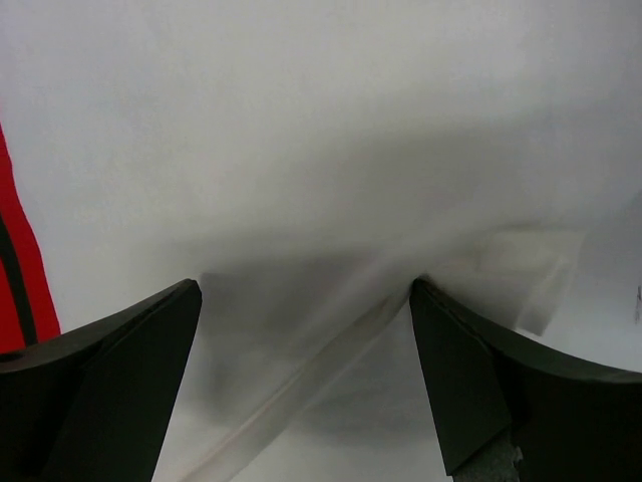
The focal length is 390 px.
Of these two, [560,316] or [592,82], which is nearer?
[592,82]

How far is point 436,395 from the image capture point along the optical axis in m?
0.118

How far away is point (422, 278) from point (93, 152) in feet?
0.435

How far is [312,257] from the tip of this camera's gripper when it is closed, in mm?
13

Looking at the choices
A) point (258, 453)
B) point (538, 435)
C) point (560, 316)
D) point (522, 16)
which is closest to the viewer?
point (538, 435)

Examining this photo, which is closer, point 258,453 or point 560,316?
point 560,316

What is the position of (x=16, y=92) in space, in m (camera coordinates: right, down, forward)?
(-0.112, -0.057, 0.143)

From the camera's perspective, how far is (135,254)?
0.155 m

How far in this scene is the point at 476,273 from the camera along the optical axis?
146mm

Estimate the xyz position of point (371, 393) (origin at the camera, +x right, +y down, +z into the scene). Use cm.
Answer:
(2.1, 6.1, 16.3)

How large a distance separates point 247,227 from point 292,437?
0.312ft

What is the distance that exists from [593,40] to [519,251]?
0.072 meters

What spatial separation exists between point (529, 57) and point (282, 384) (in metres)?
0.151

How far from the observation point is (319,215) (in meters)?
0.146

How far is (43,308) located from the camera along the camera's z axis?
0.165m

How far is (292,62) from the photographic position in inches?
5.25

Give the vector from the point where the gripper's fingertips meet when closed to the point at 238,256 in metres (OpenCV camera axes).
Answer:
(-0.026, -0.013, 0.003)

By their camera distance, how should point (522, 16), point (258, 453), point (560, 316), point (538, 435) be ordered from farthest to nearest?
point (258, 453) > point (560, 316) > point (522, 16) > point (538, 435)

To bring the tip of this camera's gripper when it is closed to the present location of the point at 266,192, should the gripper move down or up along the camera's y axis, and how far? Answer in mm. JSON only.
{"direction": "up", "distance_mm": 37}

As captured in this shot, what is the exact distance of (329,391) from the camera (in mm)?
165

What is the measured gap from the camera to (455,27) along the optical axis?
0.416 feet

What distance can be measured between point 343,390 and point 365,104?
113mm

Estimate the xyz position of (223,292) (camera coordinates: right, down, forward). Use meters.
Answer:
(-0.039, 0.018, 0.157)

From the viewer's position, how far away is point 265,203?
14.6 centimetres

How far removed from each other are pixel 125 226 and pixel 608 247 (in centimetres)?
18.1

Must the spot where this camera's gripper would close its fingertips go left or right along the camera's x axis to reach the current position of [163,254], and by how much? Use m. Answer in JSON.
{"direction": "left", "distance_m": 0.056}
